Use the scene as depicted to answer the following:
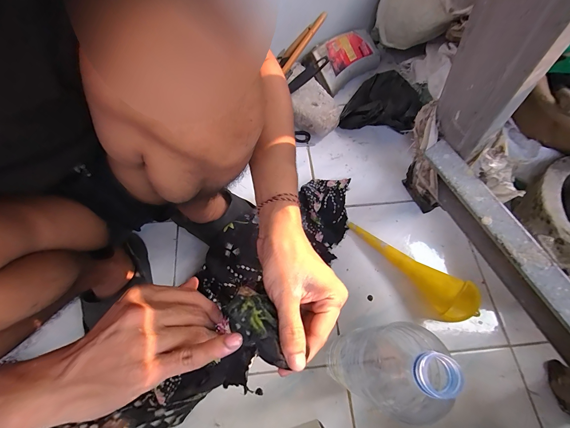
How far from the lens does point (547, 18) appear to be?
0.191 meters

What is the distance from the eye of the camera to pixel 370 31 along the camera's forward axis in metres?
0.744

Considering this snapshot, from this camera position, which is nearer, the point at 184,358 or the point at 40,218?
the point at 184,358

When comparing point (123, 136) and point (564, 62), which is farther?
point (564, 62)

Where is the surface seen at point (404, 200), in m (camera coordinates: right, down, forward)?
(0.261, -0.031, 0.621)

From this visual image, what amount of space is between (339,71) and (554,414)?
0.779m

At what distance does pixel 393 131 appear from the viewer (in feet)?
2.291

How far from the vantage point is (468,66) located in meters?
0.281

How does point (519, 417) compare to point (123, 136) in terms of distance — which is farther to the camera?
point (519, 417)

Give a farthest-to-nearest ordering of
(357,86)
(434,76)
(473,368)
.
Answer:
1. (357,86)
2. (434,76)
3. (473,368)

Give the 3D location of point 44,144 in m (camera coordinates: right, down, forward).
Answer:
(-0.189, -0.055, 0.223)

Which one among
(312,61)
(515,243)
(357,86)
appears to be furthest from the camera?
(357,86)

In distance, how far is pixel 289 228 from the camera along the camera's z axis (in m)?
0.261

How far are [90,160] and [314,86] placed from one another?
0.513 meters

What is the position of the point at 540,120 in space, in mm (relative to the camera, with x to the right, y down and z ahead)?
(409, -149, 454)

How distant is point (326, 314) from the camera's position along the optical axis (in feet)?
0.816

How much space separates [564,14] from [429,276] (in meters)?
0.407

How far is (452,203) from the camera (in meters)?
0.419

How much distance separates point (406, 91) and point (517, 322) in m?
0.515

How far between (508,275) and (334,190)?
1.118 ft

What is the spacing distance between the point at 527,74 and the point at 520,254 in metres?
0.201

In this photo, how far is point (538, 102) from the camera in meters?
0.425

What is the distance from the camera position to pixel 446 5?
1.753 ft
